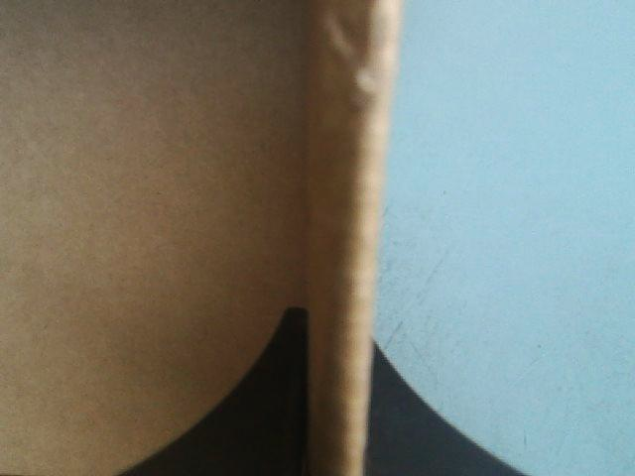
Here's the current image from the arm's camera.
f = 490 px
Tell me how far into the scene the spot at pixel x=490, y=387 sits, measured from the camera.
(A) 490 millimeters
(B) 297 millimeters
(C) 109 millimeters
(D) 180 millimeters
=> (B)
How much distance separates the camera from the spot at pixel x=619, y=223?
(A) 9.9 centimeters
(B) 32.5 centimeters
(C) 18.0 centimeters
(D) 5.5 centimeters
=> (B)
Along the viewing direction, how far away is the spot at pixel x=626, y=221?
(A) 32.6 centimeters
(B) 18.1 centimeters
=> (A)
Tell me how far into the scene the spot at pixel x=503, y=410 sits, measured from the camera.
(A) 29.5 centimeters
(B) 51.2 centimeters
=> (A)
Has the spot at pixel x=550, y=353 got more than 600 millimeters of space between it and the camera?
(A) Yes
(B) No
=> (B)
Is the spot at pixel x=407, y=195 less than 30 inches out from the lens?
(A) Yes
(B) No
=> (A)
